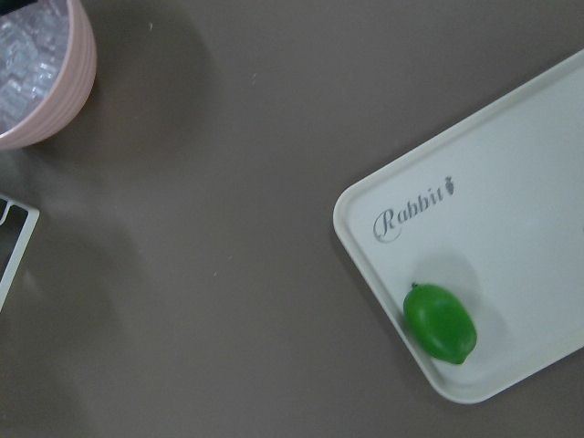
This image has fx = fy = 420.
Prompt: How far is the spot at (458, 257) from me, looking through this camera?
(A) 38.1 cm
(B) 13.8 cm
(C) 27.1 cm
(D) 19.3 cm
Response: A

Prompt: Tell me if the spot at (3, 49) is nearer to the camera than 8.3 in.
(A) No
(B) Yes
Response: A

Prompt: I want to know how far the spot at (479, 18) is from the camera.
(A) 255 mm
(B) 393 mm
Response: B

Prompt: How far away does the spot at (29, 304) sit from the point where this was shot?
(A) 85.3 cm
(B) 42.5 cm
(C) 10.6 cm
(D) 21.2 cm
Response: B

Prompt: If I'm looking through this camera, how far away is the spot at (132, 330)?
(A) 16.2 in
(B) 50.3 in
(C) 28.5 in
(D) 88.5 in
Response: A

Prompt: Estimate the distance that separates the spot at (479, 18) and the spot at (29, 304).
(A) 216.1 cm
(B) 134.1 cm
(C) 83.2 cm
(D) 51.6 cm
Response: D

